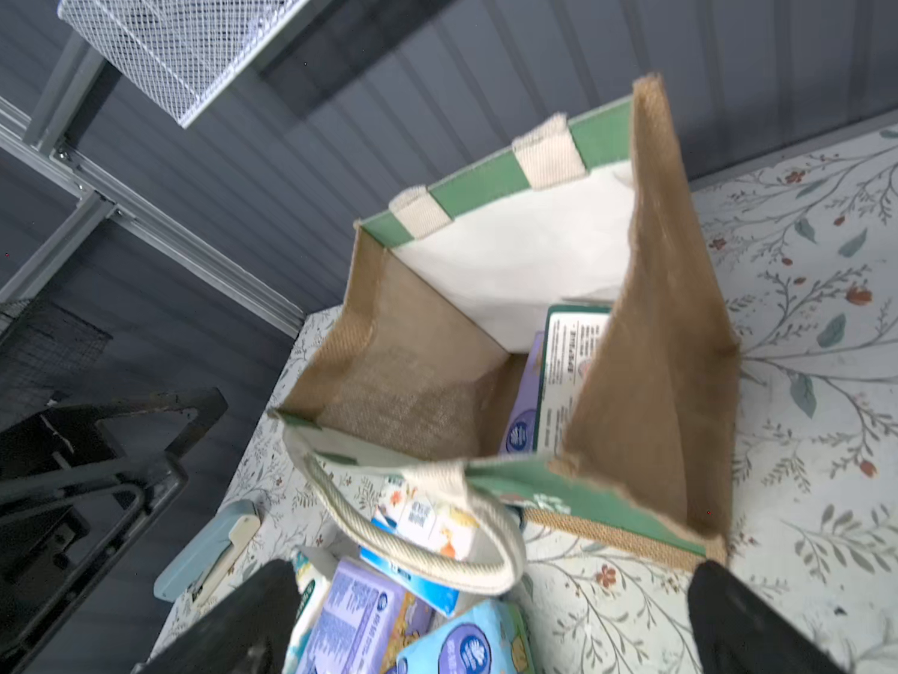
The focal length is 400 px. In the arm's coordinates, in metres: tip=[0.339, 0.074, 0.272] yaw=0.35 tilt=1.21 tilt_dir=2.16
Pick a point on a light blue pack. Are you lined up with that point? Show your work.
Light blue pack: pixel (467, 661)
Going straight down, the gripper lands at: (702, 663)
Offset right in the image ≈ -0.152 m
Offset up in the image ≈ 0.001 m
Image right, in the arm's axes = (cos(yaw), sin(yaw)) = (cos(0.35), sin(0.35)) = (0.939, 0.343)
Image up, in the arm's axes = (-sin(yaw), cos(yaw)) = (-0.343, 0.939)
Move = offset right · image right + offset up · image up = -0.152 · (0.939, 0.343) + 0.001 · (-0.343, 0.939) = (-0.143, -0.051) m
Goal = tip + move = (0.339, 0.074) + (-0.143, -0.051) = (0.196, 0.023) m
Length of the move = √((-0.143)² + (-0.051)²) = 0.152 m
Lined up (within 0.02 m)? 0.152 ≥ 0.02, so no
